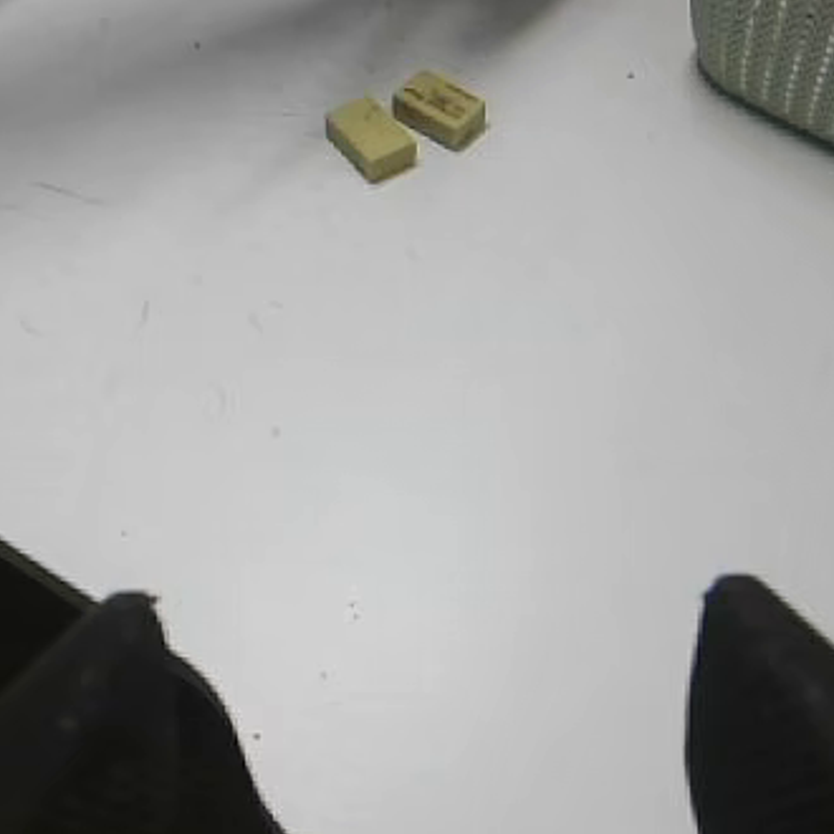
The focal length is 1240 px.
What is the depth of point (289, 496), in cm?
39.0
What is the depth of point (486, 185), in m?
0.475
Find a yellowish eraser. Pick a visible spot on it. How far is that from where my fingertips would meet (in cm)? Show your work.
Where the fingertips would meet: at (438, 675), depth ≈ 12.1 cm
Yellowish eraser: at (362, 132), depth ≈ 47.4 cm
Forward = object depth − fingertip depth = 47.4 − 12.1 = 35.3 cm
Right of the fingertips ≈ -3.2 cm
Down from the fingertips ≈ -13.4 cm
Straight-line distance = √(forward² + right² + down²) = √(35.3² + (-3.2)² + (-13.4)²) = 37.9 cm
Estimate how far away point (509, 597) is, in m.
0.373
